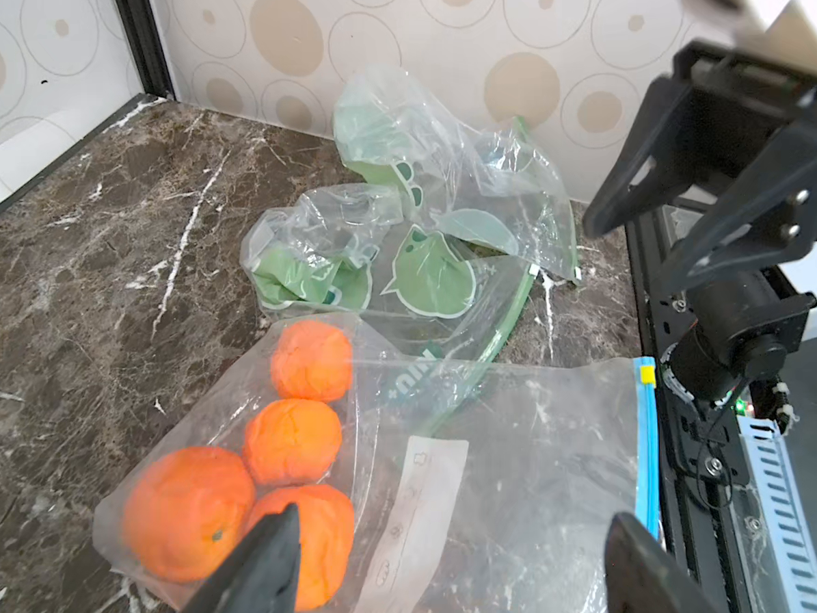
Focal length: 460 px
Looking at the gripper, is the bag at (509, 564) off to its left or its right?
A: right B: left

A

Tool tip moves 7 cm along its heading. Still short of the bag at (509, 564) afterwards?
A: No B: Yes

B

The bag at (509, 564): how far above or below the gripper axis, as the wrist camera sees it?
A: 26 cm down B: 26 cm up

A

